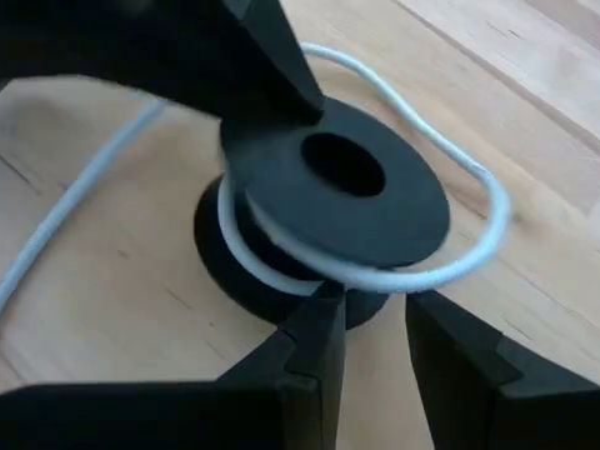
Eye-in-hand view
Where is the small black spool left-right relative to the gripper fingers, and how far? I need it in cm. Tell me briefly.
Best guess: 1.9 cm to the left.

